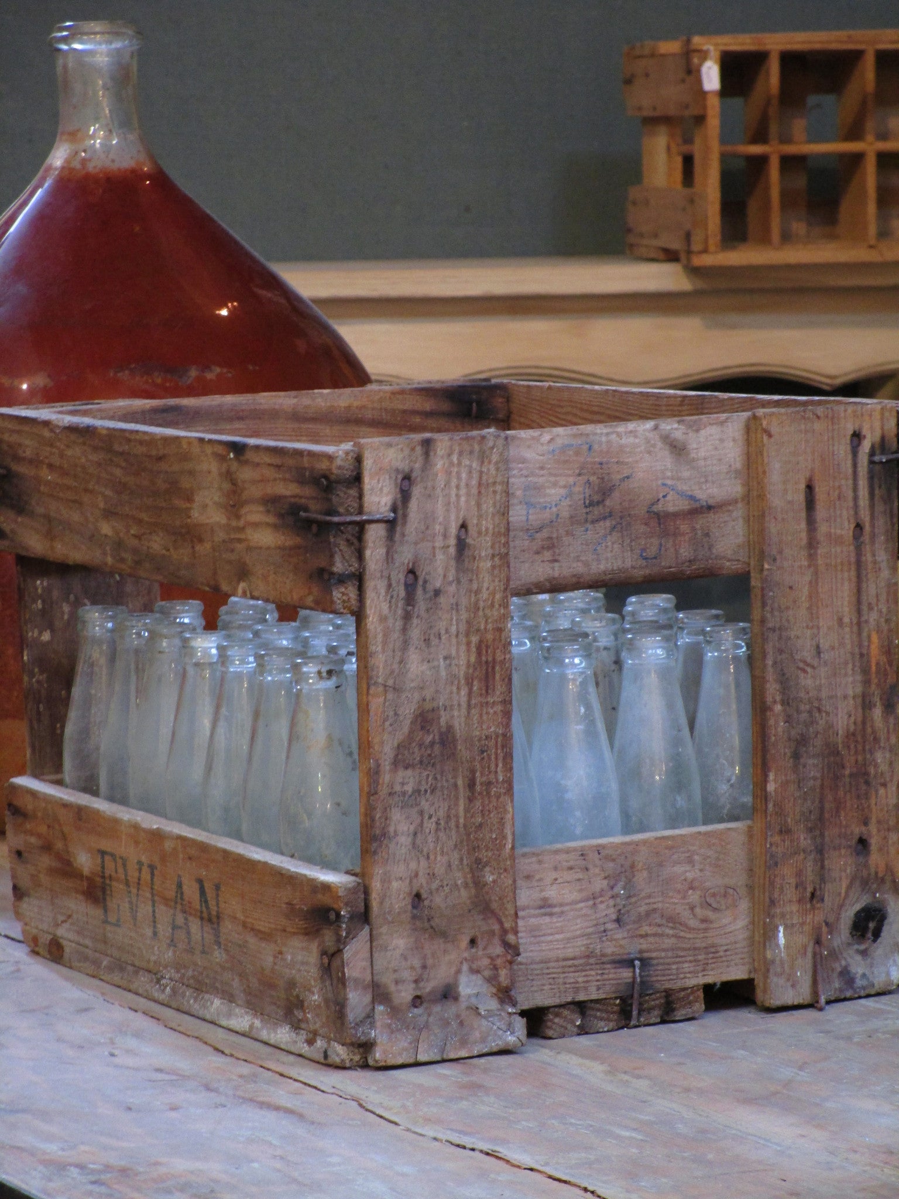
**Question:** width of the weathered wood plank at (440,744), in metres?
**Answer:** I'd put it at 0.077 m.

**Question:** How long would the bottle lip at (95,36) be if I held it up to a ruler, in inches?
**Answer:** I'd put the bottle lip at (95,36) at 2.6 in.

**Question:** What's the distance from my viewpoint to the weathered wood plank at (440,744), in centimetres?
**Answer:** Depth: 146.7 cm.

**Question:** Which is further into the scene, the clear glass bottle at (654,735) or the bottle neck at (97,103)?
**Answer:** I think the bottle neck.

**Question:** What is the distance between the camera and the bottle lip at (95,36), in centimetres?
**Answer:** Close to 197.5 cm.

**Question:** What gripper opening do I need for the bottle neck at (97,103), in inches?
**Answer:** That'd be about 2.2 in.

